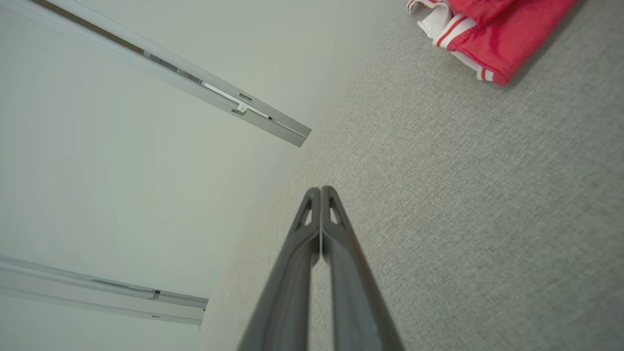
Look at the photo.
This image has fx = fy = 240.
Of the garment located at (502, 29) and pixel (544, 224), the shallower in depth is pixel (544, 224).
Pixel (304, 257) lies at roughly 3 inches from the camera.
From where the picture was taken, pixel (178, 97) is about 27 inches away.
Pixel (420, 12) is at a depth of 11 inches.
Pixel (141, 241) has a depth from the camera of 37 inches.
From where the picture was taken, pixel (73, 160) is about 29 inches away.
